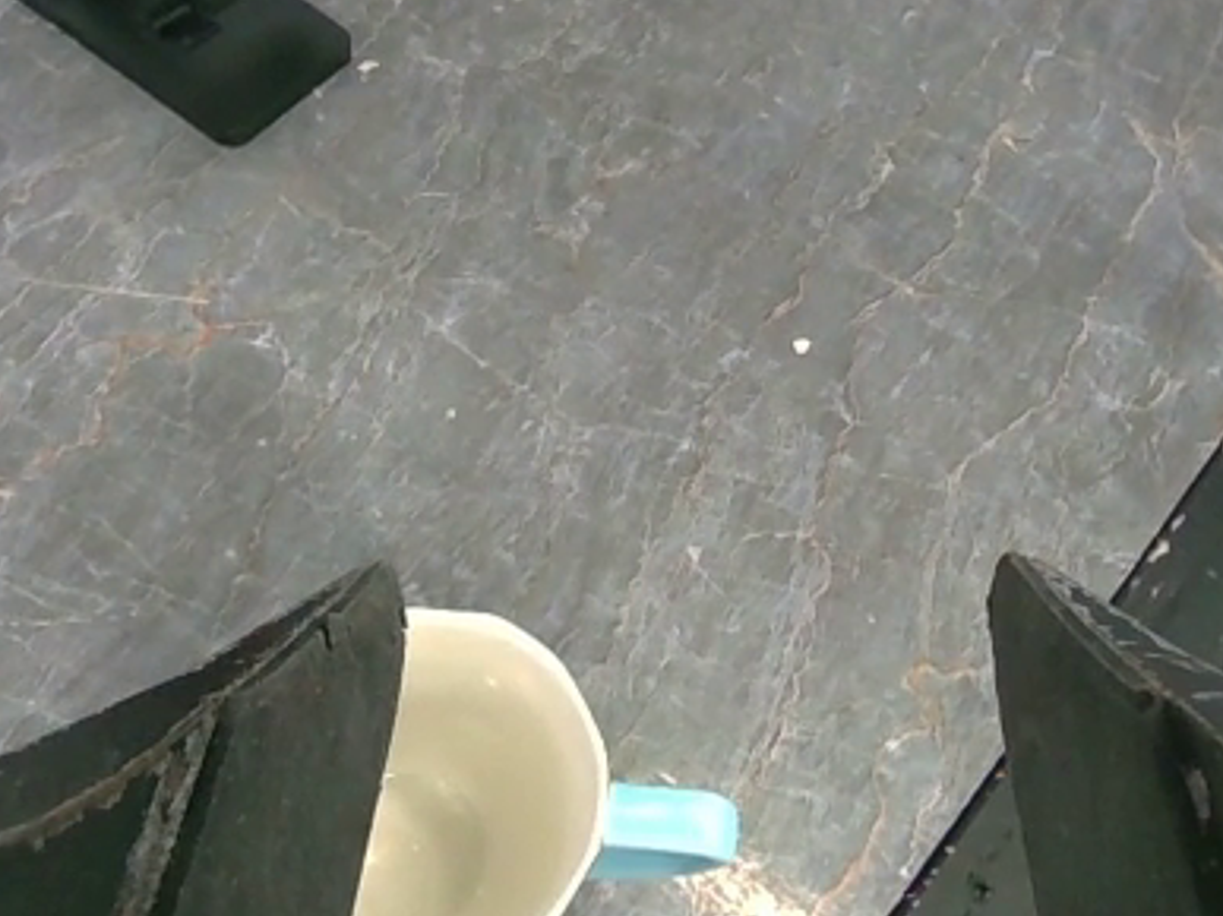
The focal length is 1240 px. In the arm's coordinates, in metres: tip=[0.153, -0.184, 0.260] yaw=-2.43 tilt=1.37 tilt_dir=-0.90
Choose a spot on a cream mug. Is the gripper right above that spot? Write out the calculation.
Cream mug: at (497, 810)
Going straight down, the gripper lands at: (550, 826)
Gap right in the picture ~ -0.010 m
Gap up in the picture ~ 0.013 m
Picture right, in the arm's axes = (cos(yaw), sin(yaw)) = (cos(-2.43), sin(-2.43)) = (-0.757, -0.653)
Picture up, in the arm's axes = (-sin(yaw), cos(yaw)) = (0.653, -0.757)
Move = gap right * picture right + gap up * picture up = -0.010 * (-0.757, -0.653) + 0.013 * (0.653, -0.757) = (0.016, -0.003) m
Goal = tip + move = (0.153, -0.184) + (0.016, -0.003) = (0.169, -0.187) m
Distance to move = sqrt(0.016**2 + (-0.003)**2) = 0.016 m
Lined up (within 0.02 m)? 0.016 < 0.02, so yes
